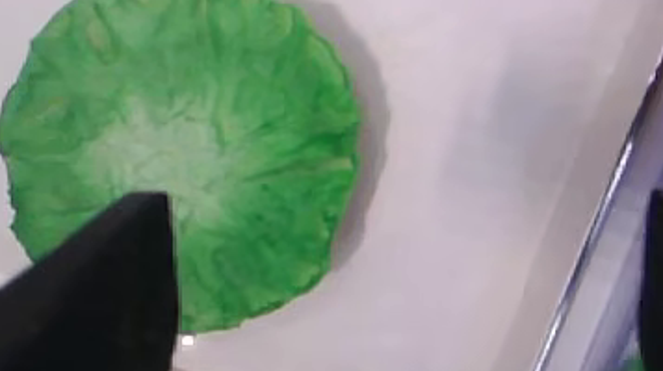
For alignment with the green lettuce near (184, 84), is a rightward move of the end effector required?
no
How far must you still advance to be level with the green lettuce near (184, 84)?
16.4 cm
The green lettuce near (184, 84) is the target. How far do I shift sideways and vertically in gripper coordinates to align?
left: 7.1 cm / down: 4.5 cm
